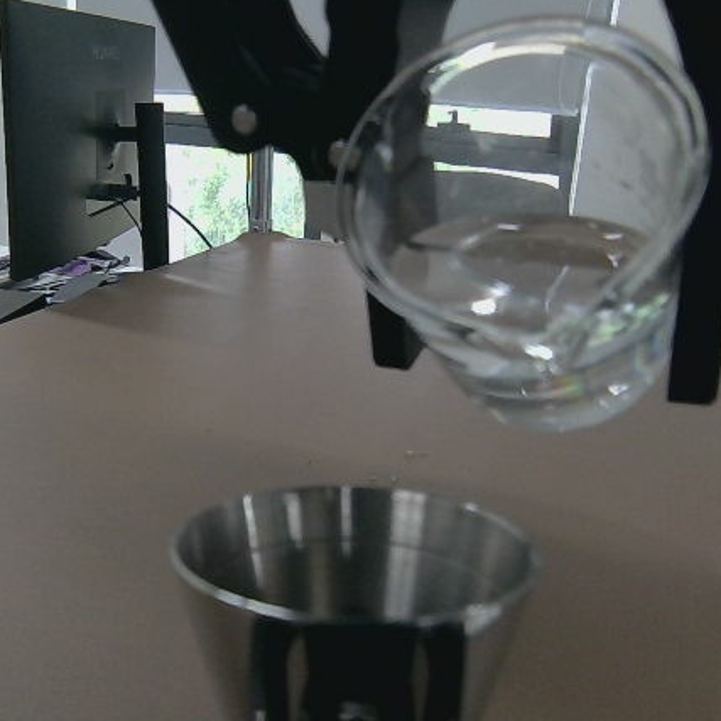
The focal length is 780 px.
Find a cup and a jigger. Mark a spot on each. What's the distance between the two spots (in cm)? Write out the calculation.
Cup: pixel (522, 179), depth ≈ 10.4 cm
Jigger: pixel (338, 573), depth ≈ 13.4 cm
Gap across the image ≈ 6.3 cm
Depth gap = 13.4 − 10.4 = 3.0 cm
Distance = √(gap across the image² + depth gap²) = √(6.3² + 3.0²) = 7.0 cm
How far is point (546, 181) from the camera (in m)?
0.10
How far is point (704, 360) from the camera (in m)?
0.12
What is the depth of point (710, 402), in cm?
13.0
